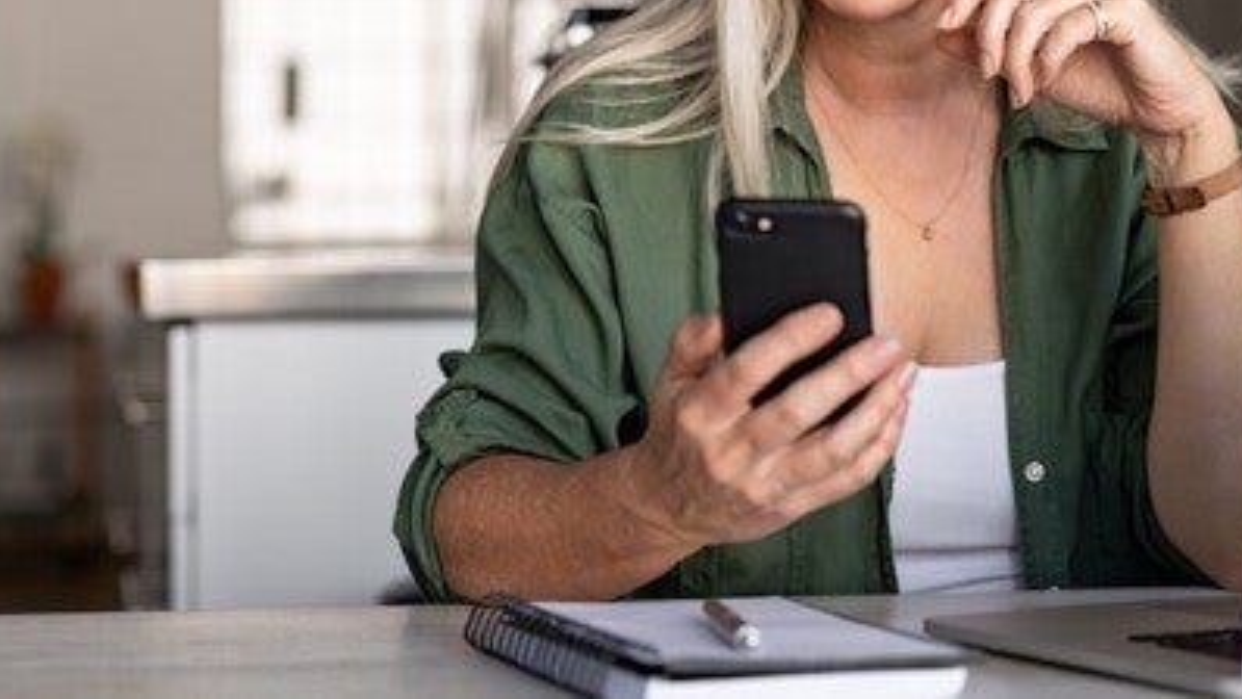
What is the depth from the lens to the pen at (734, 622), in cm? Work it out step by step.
Edges: (703, 604), (757, 647)
Actual size across the line of sight ≈ 3.4 cm
Size in pixels = √((757 − 703)² + (647 − 604)²) = 69 px
Focal length ≈ 2770 px
Depth = focal length × actual size / size in pixels = 2770 × 3.4 / 69 = 136.5 cm
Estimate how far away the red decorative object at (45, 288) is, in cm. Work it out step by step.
Edges: (43, 258), (43, 326)
Actual size across the line of sight ≈ 25.4 cm
Size in pixels = 326 − 258 = 68 px
Depth = focal length × actual size / size in pixels = 2770 × 25.4 / 68 = 1034.7 cm
